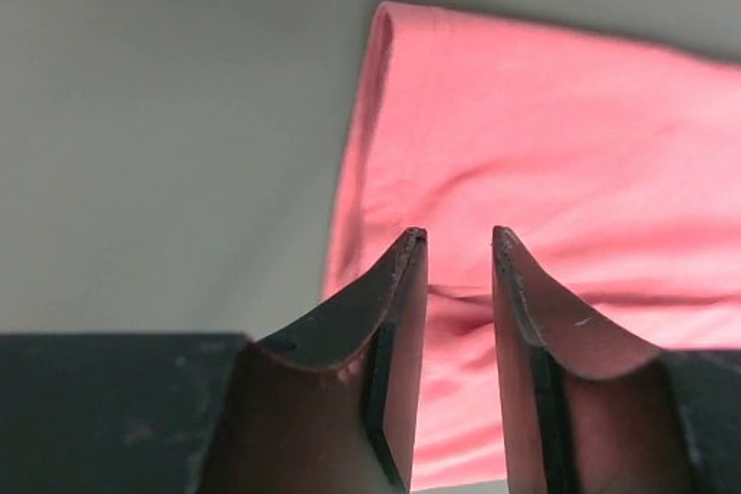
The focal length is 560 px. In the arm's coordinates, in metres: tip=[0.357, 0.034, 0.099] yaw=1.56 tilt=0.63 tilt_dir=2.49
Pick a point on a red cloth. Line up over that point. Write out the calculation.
Red cloth: at (720, 204)
Where the gripper would land: (378, 150)
Offset right in the picture ≈ 0.185 m
Offset up in the picture ≈ -0.057 m
Picture right, in the arm's axes = (cos(yaw), sin(yaw)) = (cos(1.56), sin(1.56)) = (0.011, 1.000)
Picture up, in the arm's axes = (-sin(yaw), cos(yaw)) = (-1.000, 0.011)
Move = offset right * picture right + offset up * picture up = 0.185 * (0.011, 1.000) + (-0.057) * (-1.000, 0.011) = (0.059, 0.184) m
New position = tip + move = (0.357, 0.034) + (0.059, 0.184) = (0.416, 0.218) m
Distance to move = sqrt(0.059^2 + 0.184^2) = 0.193 m
Already lined up (within 0.02 m)? 0.193 >= 0.02, so no
